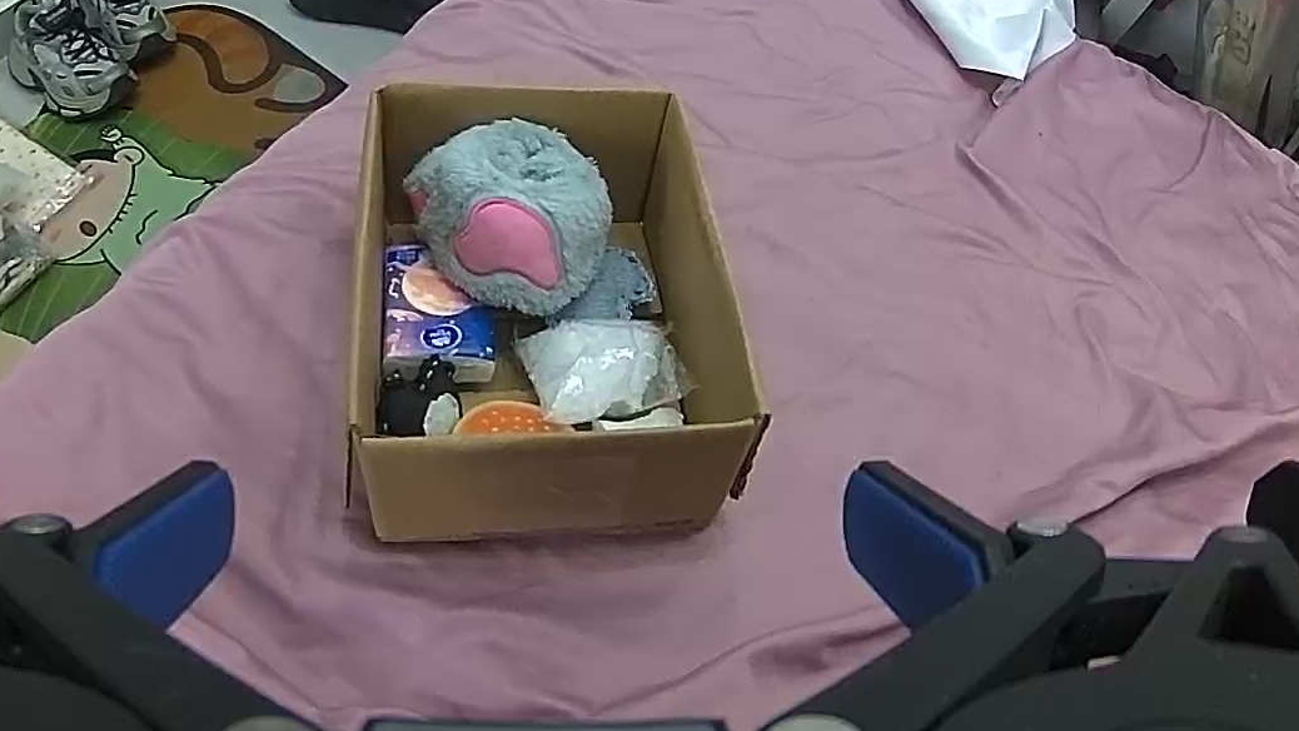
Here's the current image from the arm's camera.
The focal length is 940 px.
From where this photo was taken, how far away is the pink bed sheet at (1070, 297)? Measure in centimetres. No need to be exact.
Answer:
~51 cm.
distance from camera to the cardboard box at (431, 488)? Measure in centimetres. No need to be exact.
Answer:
~34 cm.
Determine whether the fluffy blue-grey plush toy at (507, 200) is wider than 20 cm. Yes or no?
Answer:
No.
